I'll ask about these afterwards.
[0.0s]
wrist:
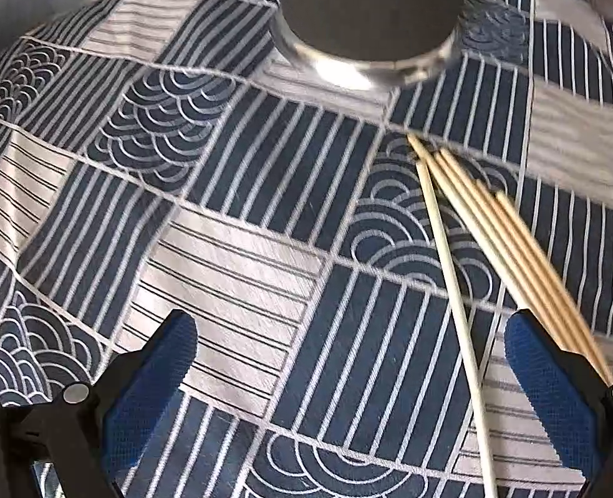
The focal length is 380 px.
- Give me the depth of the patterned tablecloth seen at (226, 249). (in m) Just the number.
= 0.164
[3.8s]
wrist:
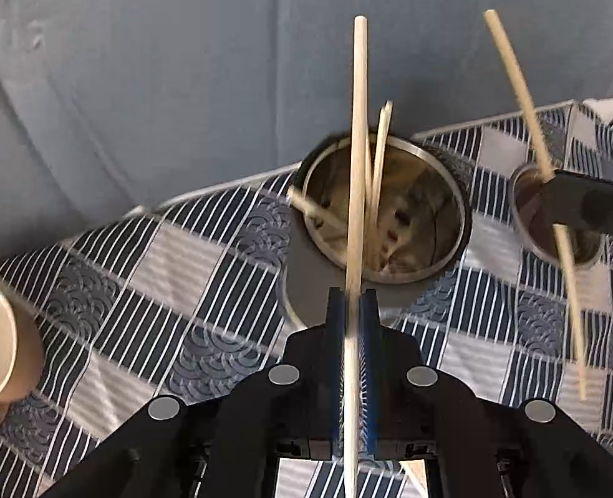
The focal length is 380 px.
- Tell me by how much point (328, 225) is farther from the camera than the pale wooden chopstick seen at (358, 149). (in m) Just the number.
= 0.087
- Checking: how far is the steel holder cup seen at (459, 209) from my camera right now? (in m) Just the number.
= 0.219
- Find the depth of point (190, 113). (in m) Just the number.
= 0.279
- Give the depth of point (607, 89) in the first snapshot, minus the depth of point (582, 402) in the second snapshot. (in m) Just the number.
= -0.131
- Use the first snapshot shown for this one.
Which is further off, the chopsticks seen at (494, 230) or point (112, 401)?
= chopsticks seen at (494, 230)
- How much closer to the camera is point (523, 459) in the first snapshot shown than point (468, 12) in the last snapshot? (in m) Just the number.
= 0.142
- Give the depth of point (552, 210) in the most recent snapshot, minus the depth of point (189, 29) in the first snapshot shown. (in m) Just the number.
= -0.082
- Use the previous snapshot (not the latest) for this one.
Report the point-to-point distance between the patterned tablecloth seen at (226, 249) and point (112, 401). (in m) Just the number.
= 0.099
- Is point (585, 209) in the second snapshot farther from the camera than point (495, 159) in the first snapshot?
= No
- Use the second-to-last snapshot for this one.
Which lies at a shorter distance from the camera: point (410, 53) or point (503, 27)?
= point (410, 53)
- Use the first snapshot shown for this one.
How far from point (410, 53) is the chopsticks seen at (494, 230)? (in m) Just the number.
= 0.102
